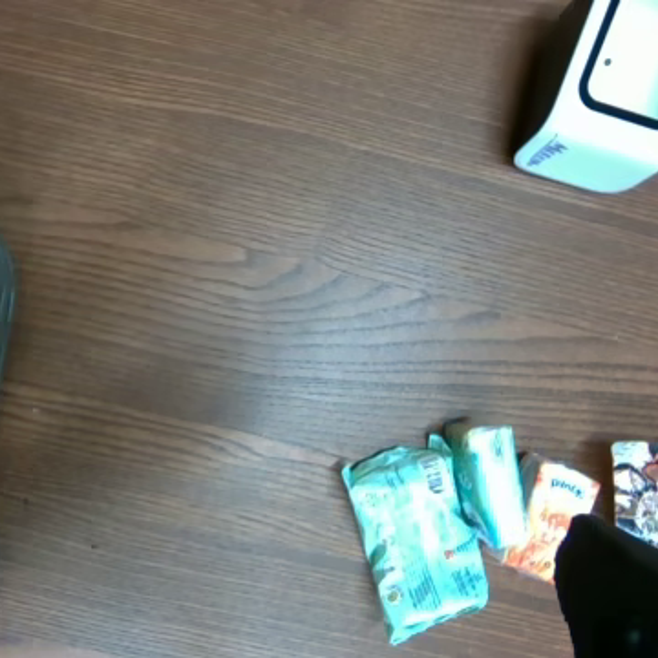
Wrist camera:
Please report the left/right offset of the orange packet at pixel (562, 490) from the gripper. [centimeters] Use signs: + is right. 19.5
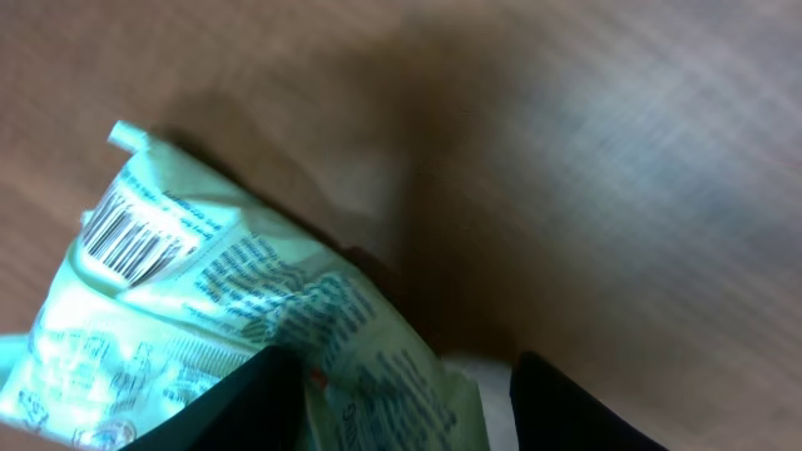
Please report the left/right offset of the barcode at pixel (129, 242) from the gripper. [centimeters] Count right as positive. -6.3
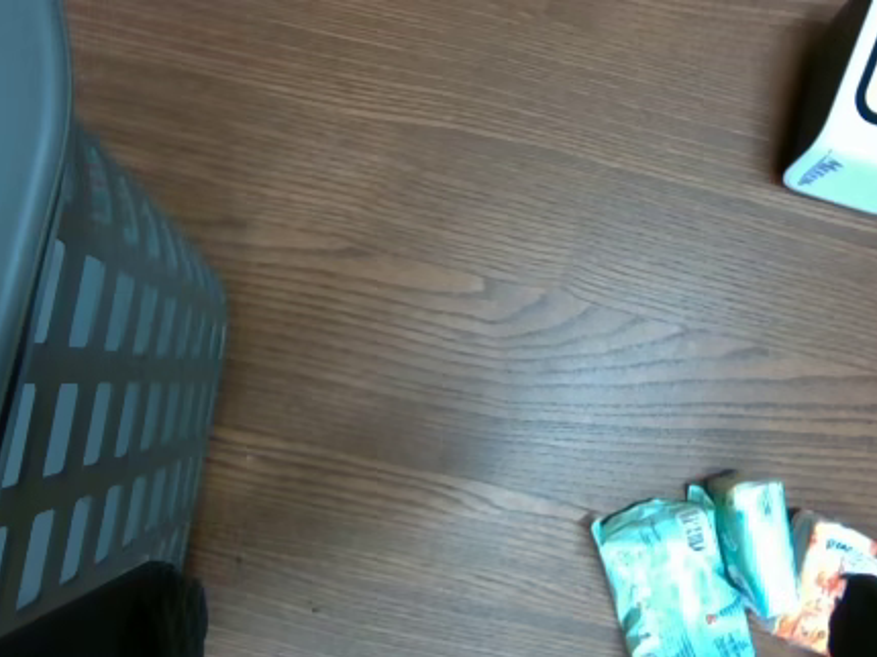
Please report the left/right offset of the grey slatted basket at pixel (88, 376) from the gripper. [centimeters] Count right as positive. -12.3
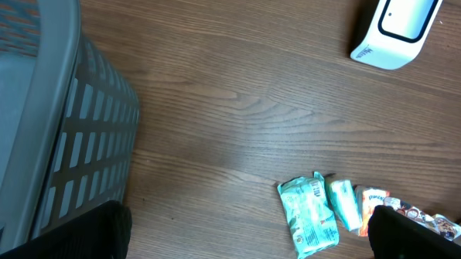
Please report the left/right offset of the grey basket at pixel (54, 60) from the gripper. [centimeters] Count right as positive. -9.4
